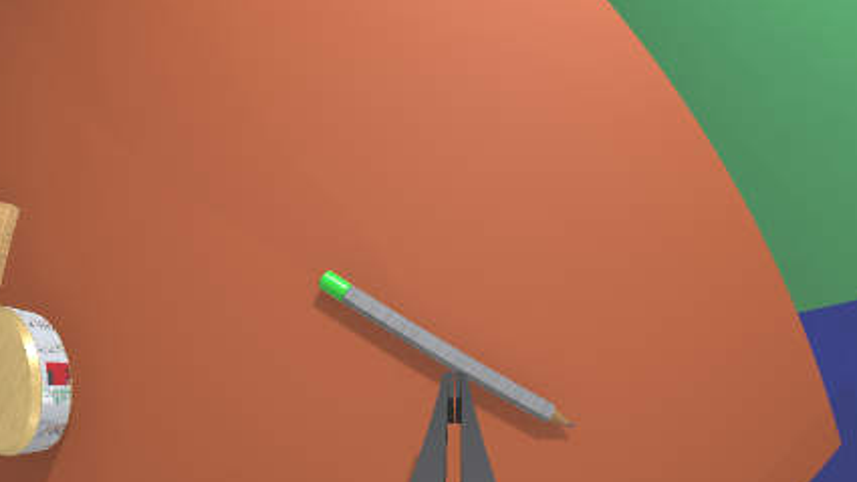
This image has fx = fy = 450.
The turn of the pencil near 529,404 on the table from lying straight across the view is 31°.
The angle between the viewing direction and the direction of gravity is 16°.
